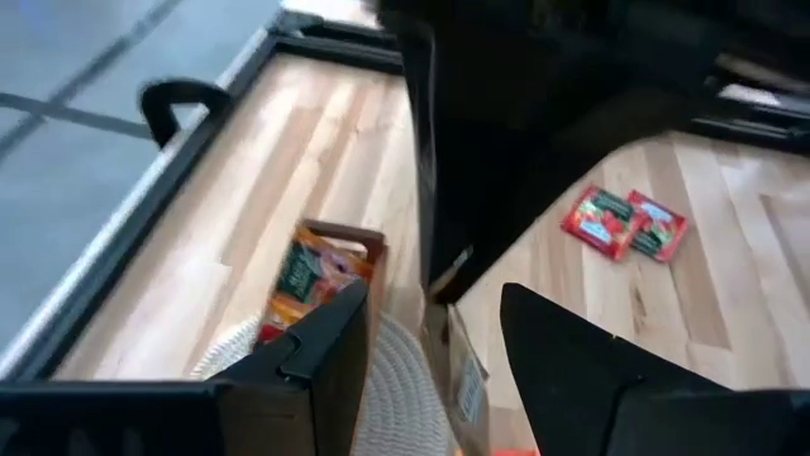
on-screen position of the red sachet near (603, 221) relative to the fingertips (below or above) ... above
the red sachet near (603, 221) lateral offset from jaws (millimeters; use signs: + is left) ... -195
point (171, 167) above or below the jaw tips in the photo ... above
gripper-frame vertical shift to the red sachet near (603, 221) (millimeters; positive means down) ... 81
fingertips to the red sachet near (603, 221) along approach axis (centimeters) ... 31.3
